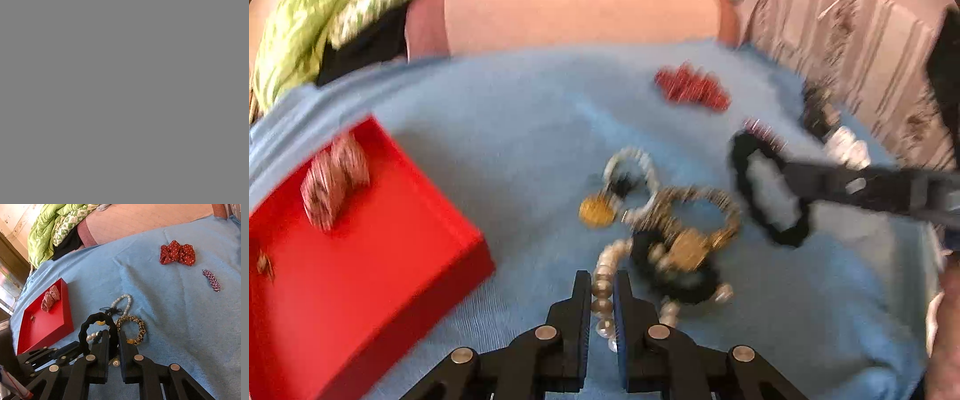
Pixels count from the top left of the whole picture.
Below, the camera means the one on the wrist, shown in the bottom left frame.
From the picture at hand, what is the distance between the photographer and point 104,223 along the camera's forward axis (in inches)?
18.69

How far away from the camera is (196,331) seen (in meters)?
0.152

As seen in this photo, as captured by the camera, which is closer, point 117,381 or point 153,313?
point 117,381

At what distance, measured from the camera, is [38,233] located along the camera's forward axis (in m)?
0.536

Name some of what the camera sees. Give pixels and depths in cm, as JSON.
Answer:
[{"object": "red dotted bow", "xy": [178, 253], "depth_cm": 22.6}, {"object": "red tray", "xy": [46, 323], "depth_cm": 31.8}, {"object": "black scrunchie", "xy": [85, 327], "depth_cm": 13.7}]

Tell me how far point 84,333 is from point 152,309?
126 mm

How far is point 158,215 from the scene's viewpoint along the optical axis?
0.396 metres

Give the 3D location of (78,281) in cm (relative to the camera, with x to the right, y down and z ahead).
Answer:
(-14.7, -7.3, 39.0)

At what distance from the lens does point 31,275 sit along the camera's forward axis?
0.711 m

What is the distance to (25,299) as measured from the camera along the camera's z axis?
1.698 feet

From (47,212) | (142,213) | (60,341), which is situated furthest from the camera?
(47,212)

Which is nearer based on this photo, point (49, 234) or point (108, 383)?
point (108, 383)

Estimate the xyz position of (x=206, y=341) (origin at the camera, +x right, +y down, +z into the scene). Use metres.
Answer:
(0.130, 0.057, 0.134)

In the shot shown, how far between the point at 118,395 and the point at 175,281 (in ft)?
0.757

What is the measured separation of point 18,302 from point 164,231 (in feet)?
3.151

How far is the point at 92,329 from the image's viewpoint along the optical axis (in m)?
0.238

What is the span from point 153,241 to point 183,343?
33.1 cm

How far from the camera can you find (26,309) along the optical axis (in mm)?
392
